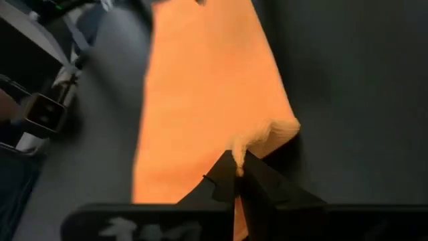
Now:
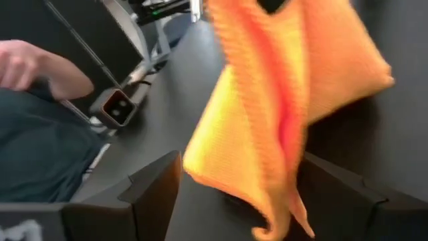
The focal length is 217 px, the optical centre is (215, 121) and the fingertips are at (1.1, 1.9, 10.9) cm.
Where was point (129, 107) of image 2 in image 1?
[58, 110]
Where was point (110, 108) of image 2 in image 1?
[35, 115]
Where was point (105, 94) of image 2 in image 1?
[25, 102]
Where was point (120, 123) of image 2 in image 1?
[52, 129]
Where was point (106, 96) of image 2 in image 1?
[28, 104]
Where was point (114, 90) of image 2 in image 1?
[36, 96]
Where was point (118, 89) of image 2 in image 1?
[40, 94]
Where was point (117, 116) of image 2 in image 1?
[46, 122]
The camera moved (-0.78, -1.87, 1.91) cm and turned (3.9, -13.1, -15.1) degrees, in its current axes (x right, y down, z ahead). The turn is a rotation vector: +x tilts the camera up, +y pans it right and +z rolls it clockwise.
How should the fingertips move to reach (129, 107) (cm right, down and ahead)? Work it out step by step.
In image 1: (58, 110)
Lens distortion: small, but the shift is too small to rely on once the turn is undone
Depth ≈ 32.3 cm
Right of the camera = (x - centre x) × depth / focal length = (129 - 215) × 32.3 / 217 = -12.8 cm
Down from the camera = (y - centre y) × depth / focal length = (107 - 121) × 32.3 / 217 = -2.1 cm
From the fingertips = (right, down, depth) - fingertips = (-12.8, -2.1, 32.3) - (1.1, 1.9, 10.9) = (-13.9, -4.0, 21.4) cm
If I closed now, would that point be between the fingertips? no
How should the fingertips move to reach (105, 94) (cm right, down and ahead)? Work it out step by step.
In image 1: (25, 102)
Lens distortion: small
Without the rotation = (25, 102) rotated by (-3.9, 13.1, 15.1) degrees = (107, 83)
Parallax in y = 83 - 94 = -11 px
Pixels from centre = 83 - 121 = -38 px
Depth = (focal length × move down - pixels from centre × move ahead) / parallax = (217 × (-1.87) - (-38) × 1.91) / (-11) = (-405.79 - (-72.58)) / (-11) = -333.21 / (-11) = 30.3 cm
Right of the camera = (x - centre x) × depth / focal length = (105 - 215) × 30.3 / 217 = -15.4 cm
Down from the camera = (y - centre y) × depth / focal length = (94 - 121) × 30.3 / 217 = -3.8 cm
From the fingertips = (right, down, depth) - fingertips = (-15.4, -3.8, 30.3) - (1.1, 1.9, 10.9) = (-16.5, -5.7, 19.4) cm
If I closed now, would that point be between the fingertips? no
